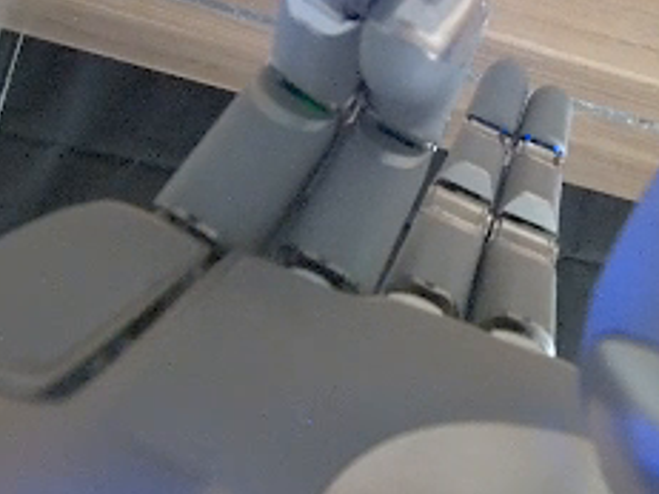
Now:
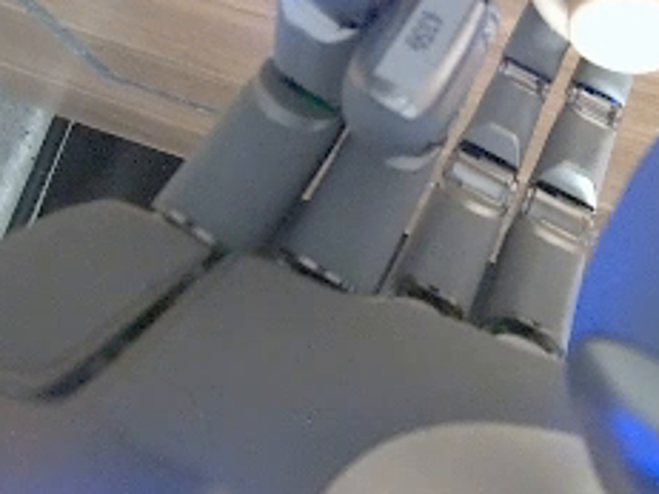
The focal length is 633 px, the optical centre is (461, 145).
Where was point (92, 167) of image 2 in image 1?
[49, 84]
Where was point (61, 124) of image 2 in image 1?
[10, 38]
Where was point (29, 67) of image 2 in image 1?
out of view
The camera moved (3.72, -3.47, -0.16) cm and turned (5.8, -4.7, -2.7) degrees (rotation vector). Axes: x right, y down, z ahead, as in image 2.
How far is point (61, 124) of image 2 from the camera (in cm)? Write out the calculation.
In image 1: (10, 38)
Lens distortion: small, but non-square pixels can throw off triangulation
Depth ≈ 76.3 cm
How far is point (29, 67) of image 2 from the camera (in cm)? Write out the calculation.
In image 1: out of view, so can't triangulate
Depth ≈ 53.6 cm
